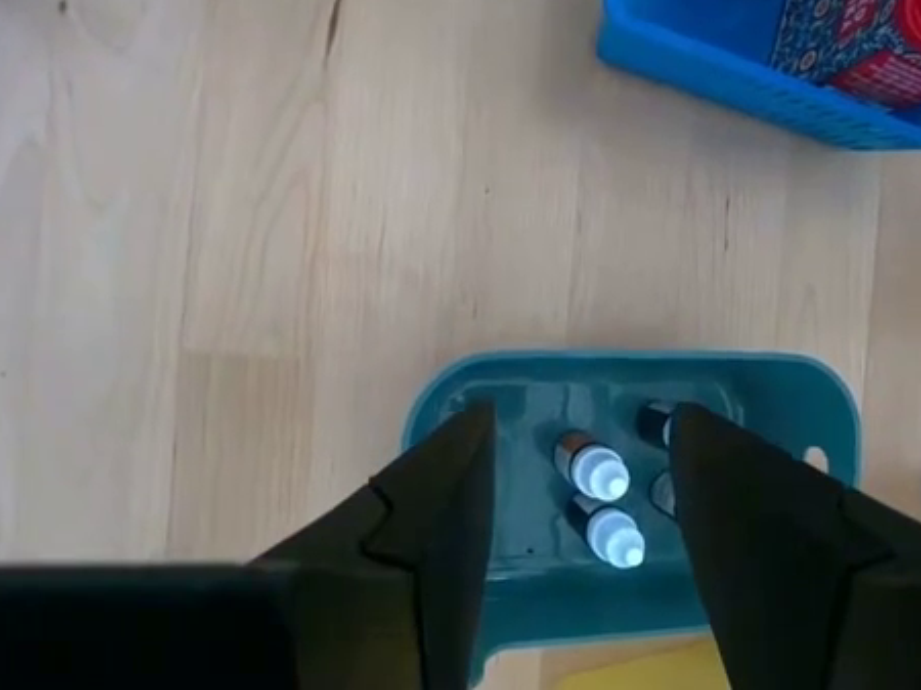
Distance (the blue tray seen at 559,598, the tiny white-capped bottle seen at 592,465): 0.059 m.
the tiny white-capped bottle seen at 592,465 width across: 0.017 m.
